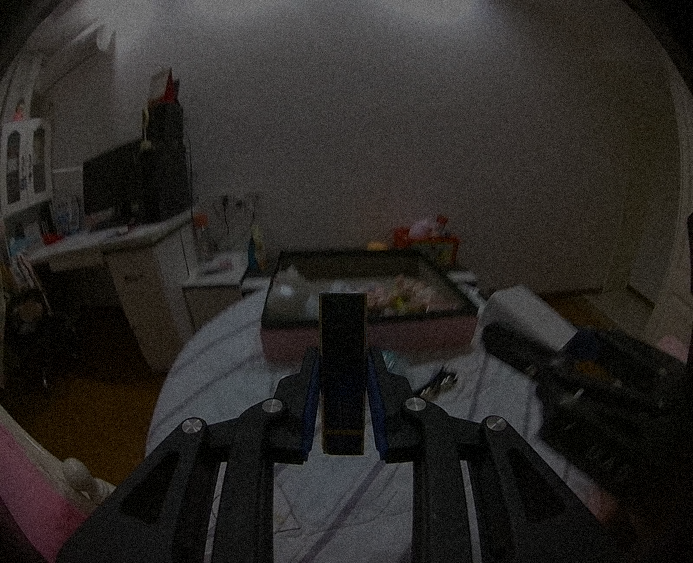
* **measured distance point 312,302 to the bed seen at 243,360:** 124 millimetres.
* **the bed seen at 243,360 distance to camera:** 305 millimetres.
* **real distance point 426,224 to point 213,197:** 1164 millimetres.
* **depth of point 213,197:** 1299 millimetres.
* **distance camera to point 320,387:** 108 millimetres.
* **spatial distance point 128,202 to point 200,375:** 1386 millimetres.
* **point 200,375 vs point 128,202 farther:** Point 128,202.
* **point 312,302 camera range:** 370 millimetres.
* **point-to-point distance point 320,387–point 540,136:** 2147 millimetres.
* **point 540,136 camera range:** 1270 millimetres.
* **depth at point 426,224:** 1330 millimetres.
